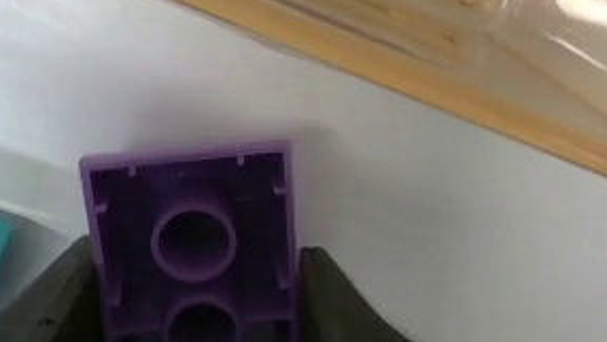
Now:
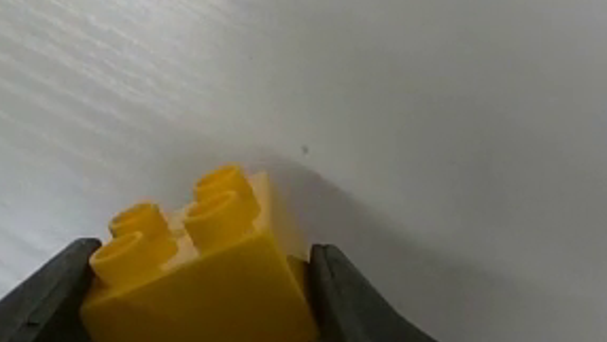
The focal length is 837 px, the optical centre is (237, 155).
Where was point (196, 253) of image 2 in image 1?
moved
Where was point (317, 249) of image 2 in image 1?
on the gripper
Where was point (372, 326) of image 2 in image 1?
on the gripper
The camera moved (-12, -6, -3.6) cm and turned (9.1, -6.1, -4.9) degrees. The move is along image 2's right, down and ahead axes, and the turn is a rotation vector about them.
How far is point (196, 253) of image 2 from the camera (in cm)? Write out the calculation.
In image 1: it moved, so can't triangulate
Depth by eye ≈ 11.7 cm
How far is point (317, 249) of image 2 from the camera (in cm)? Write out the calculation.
In image 1: it moves with the camera, so can't triangulate
Depth by eye ≈ 14.0 cm
